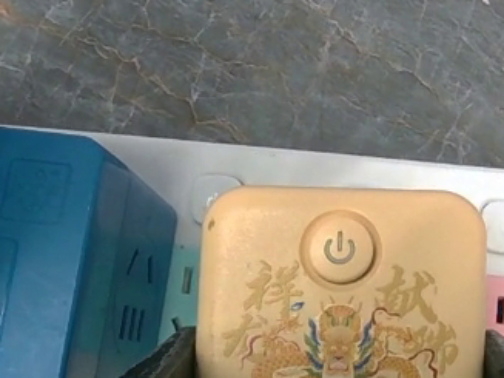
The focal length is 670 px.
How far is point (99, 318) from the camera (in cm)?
14.3
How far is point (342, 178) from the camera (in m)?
0.200
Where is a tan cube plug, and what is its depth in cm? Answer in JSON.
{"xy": [344, 269], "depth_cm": 12.7}
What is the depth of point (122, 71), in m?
0.236
